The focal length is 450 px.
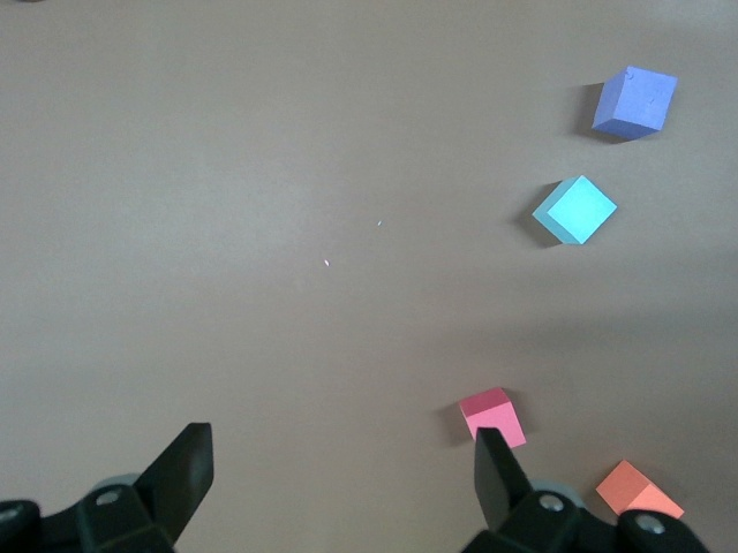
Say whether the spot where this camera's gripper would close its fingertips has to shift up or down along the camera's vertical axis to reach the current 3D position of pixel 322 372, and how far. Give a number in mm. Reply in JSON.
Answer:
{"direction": "down", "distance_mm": 66}

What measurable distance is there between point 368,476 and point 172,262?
0.410 metres

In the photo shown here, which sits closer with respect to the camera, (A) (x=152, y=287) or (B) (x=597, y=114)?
(B) (x=597, y=114)

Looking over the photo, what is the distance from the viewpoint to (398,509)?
2.116 ft

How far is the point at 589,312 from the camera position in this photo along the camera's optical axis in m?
0.609

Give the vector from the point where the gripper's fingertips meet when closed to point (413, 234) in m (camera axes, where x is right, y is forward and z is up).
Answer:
(0.065, 0.439, 0.126)

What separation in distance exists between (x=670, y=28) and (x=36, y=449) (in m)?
1.048

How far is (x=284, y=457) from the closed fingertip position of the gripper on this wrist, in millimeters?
527

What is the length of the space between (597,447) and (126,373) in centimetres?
67.8

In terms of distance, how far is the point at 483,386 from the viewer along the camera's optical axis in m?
0.623

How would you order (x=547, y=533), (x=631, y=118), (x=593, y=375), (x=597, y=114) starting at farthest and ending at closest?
1. (x=593, y=375)
2. (x=597, y=114)
3. (x=631, y=118)
4. (x=547, y=533)

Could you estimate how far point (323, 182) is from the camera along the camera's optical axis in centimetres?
59.9

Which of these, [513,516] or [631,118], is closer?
[513,516]

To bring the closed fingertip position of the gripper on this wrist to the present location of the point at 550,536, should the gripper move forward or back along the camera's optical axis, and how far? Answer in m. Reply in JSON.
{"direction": "back", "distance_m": 0.072}

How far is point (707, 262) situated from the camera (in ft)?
1.964

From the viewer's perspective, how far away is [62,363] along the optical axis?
24.92 inches

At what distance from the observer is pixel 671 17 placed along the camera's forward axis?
56.8cm

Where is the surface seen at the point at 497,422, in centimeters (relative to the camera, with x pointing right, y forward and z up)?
(15.9, 56.6, -17.9)

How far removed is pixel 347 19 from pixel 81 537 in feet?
2.054

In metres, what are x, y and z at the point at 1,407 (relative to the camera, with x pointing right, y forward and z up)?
(-0.536, 0.642, -0.182)

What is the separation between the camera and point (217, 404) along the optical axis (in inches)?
24.97

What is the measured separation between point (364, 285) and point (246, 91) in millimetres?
302

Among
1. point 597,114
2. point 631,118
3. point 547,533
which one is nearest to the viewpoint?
point 547,533

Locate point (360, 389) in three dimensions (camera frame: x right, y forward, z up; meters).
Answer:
(-0.017, 0.627, -0.152)

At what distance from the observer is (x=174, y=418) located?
63.8cm

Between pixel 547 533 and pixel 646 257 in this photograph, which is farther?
pixel 646 257

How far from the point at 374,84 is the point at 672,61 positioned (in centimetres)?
38.8
